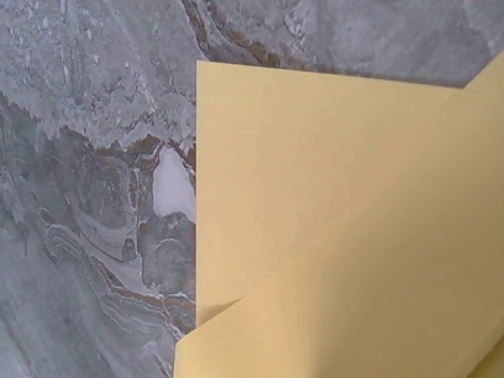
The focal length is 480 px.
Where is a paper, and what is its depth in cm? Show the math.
Location: (376, 323)
Edge pixels: (353, 202), (487, 350)
Size in the image = sqrt((487 - 353)**2 + (350 - 202)**2) = 200 px
True size ~ 3.1 cm
Depth = focal length * true size / size in the image = 480 * 3.1 / 200 = 7.4 cm
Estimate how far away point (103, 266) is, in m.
0.155
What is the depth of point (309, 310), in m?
0.092
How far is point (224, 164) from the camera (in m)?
0.100
